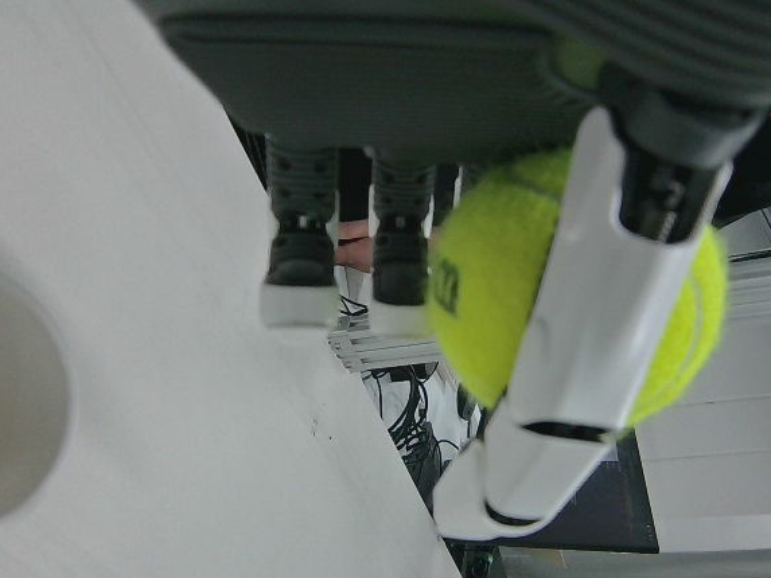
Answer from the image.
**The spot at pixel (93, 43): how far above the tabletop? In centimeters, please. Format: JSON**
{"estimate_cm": 0.0}

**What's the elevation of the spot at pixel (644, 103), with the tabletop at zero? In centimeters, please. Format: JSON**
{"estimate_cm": 30.5}

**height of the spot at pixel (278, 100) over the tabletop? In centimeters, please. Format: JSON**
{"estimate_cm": 25.8}

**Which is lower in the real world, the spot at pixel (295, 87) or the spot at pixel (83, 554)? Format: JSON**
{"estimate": "spot at pixel (83, 554)"}

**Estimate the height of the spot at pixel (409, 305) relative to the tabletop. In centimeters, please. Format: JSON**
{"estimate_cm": 24.5}

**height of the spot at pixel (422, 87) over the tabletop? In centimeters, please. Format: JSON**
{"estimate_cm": 27.8}

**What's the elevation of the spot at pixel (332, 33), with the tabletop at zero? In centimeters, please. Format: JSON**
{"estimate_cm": 27.1}

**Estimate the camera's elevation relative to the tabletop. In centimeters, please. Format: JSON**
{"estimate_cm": 29.7}

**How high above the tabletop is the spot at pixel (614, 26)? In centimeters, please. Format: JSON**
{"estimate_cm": 30.2}

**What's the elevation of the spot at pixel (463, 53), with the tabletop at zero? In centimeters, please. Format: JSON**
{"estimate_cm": 28.5}

